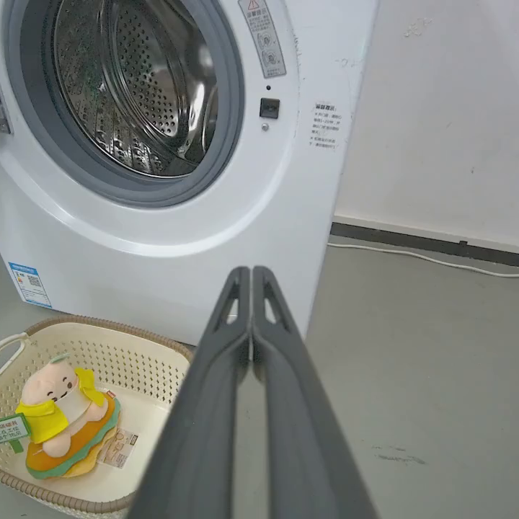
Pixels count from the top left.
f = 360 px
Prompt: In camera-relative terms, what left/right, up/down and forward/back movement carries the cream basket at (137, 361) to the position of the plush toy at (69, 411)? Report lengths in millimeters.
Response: 63mm left, 40mm down, 103mm back.

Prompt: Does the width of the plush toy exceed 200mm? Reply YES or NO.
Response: NO.

